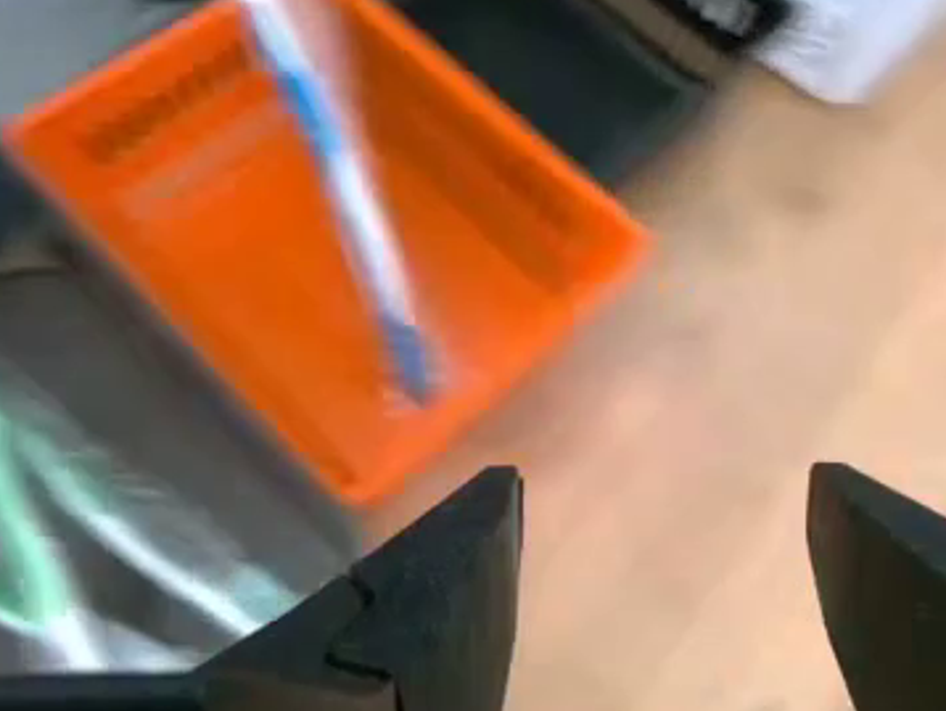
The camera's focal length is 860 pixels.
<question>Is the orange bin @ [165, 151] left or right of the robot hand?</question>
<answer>Left, I think.</answer>
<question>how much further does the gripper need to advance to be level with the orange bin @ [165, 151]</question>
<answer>18.5 centimeters more.</answer>
